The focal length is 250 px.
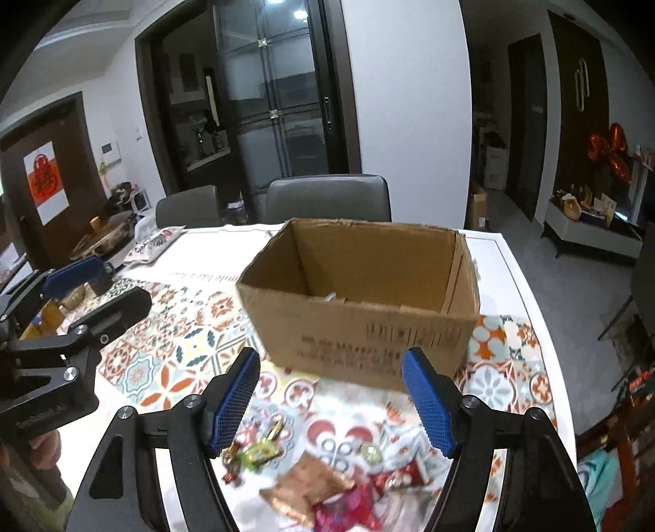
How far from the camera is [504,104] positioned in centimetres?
205.4

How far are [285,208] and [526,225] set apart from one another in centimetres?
246.2

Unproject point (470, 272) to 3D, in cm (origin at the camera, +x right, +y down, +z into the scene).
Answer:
(13.5, -0.9, 21.8)

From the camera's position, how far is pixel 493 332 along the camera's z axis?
0.325m

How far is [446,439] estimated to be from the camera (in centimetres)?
6.3

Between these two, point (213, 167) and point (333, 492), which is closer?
point (333, 492)

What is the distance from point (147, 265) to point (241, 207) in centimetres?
177.8

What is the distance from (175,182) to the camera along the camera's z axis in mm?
1670

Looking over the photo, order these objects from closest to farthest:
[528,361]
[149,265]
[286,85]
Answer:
[528,361]
[149,265]
[286,85]

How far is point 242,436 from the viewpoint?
256 millimetres

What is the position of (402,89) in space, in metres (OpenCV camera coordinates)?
(0.342, -0.932, 0.922)

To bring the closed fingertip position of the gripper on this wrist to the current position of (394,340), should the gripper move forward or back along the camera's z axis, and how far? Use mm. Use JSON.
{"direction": "forward", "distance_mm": 85}

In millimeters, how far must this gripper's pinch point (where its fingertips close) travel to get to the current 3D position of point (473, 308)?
131

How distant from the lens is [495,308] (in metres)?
0.363

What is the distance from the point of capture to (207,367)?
0.343 metres

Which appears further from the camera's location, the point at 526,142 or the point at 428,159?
the point at 526,142

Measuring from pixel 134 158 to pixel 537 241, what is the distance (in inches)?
142.47

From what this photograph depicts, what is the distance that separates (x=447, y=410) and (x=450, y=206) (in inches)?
55.69

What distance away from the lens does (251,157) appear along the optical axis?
1.454m

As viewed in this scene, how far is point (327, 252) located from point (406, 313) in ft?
0.627

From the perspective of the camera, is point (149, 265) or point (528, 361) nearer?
point (528, 361)

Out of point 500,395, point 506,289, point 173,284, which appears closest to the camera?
point 500,395

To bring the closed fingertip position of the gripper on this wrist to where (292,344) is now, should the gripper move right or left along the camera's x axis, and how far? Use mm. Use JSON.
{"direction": "left", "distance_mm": 45}

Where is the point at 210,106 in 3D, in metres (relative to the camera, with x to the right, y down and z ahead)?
(-1.600, -2.330, 2.459)

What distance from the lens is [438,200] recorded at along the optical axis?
1.256 meters

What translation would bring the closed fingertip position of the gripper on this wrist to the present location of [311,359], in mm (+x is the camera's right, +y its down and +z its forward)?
(-24, 54, 156)

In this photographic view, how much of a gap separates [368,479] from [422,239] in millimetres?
281
